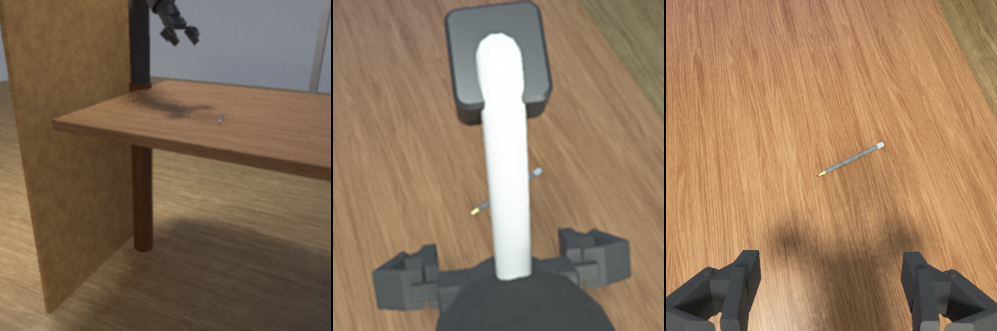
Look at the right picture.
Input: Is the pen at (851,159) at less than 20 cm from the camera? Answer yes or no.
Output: No.
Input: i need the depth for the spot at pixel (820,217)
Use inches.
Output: 14.8 in.
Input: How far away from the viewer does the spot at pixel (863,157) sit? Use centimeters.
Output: 40.8 cm.
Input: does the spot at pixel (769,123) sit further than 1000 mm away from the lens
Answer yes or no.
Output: No.
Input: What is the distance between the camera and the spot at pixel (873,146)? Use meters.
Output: 0.407 m.
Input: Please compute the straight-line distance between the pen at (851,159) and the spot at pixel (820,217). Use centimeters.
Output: 8.6 cm.
